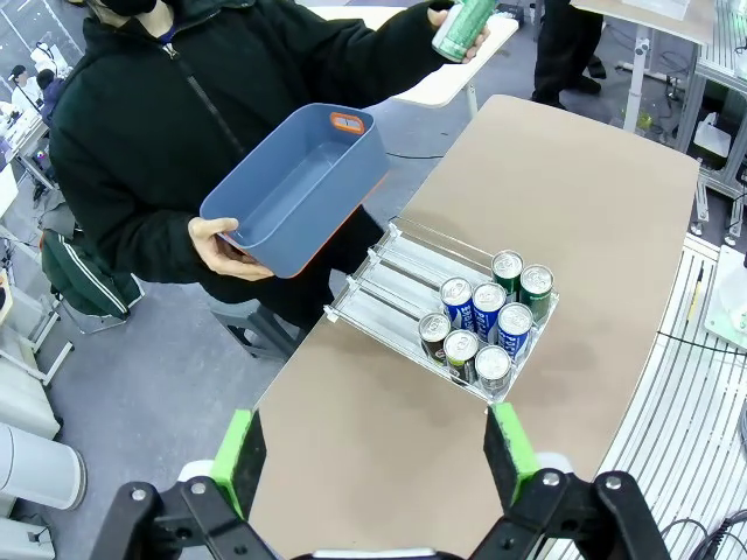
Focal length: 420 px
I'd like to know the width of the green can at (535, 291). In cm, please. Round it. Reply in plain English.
Measured across, the green can at (535, 291) comes to 5 cm.

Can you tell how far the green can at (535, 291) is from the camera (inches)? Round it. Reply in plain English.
In camera coordinates, the green can at (535, 291) has a depth of 24 in.

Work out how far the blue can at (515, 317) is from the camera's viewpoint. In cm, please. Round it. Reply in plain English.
From the viewpoint of this photo, the blue can at (515, 317) is 59 cm away.

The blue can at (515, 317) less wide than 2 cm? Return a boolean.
false

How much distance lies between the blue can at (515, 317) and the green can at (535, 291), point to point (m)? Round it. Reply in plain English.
The direct distance between the blue can at (515, 317) and the green can at (535, 291) works out to 0.06 m.

